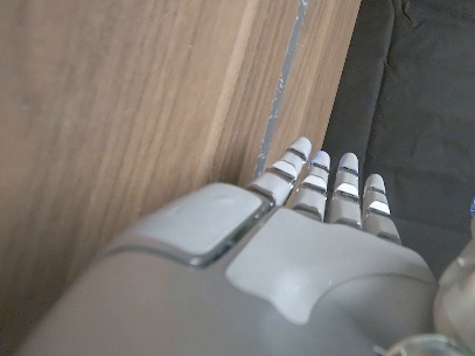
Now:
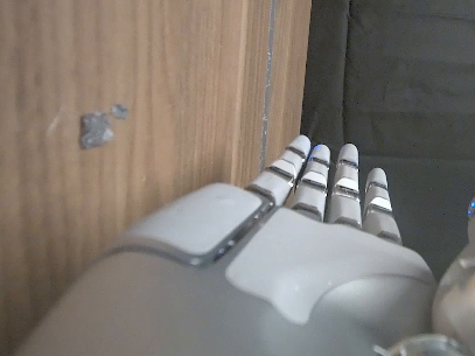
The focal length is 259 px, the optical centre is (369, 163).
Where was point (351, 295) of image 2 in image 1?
moved
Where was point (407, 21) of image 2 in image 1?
[449, 76]
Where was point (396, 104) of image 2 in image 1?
[426, 162]
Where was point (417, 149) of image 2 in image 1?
[445, 219]
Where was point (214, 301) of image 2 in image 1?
on the gripper
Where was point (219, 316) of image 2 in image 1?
on the gripper
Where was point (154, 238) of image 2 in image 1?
on the gripper
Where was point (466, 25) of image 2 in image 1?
out of view
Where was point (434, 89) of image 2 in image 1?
[472, 152]
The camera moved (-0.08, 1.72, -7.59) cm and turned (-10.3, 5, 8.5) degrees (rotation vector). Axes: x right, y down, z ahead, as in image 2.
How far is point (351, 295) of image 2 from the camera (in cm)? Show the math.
Same point in image 1: it moved, so can't triangulate
Depth by eye: about 6.1 cm
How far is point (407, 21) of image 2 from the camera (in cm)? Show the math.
Same point in image 1: (449, 76)
Lens distortion: small, but non-square pixels can throw off triangulation
Depth by eye: about 55.2 cm
